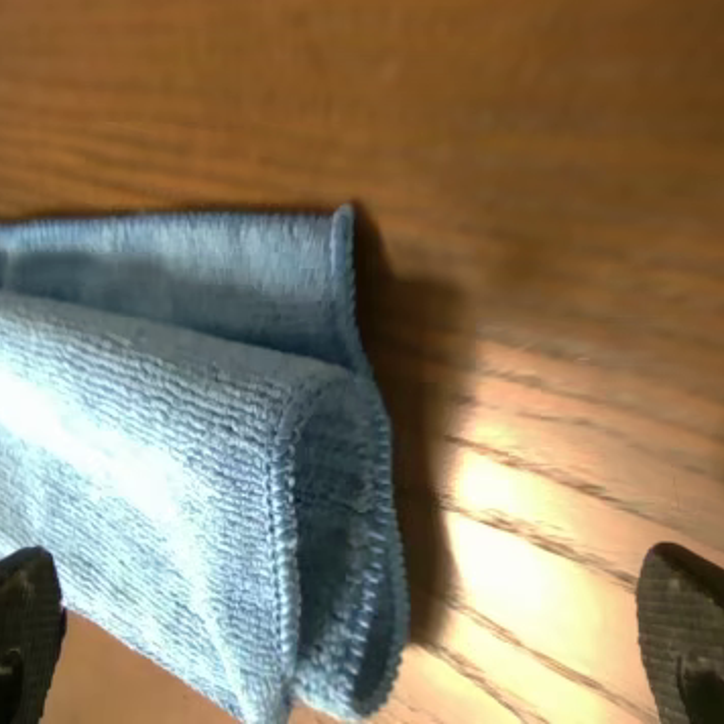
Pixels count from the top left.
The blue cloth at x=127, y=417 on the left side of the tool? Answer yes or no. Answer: yes
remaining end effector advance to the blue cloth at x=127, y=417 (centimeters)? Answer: 4.8cm
